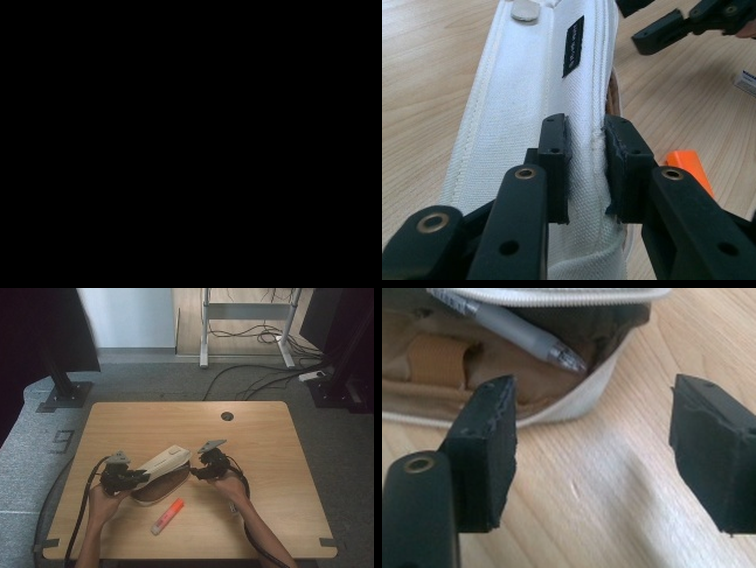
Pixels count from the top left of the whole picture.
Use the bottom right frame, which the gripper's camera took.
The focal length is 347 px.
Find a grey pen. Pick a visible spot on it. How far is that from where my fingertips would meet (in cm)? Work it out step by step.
Where the fingertips would meet: pixel (591, 401), depth ≈ 11.2 cm
Grey pen: pixel (514, 330), depth ≈ 14.6 cm
Ahead = object depth - fingertip depth = 14.6 - 11.2 = 3.4 cm
Right of the fingertips ≈ -3.0 cm
Down from the fingertips ≈ -2.8 cm
Distance = √(ahead² + right² + down²) = √(3.4² + (-3.0)² + (-2.8)²) = 5.3 cm
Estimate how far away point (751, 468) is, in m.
0.071
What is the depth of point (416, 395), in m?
0.143
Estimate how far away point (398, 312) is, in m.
0.163
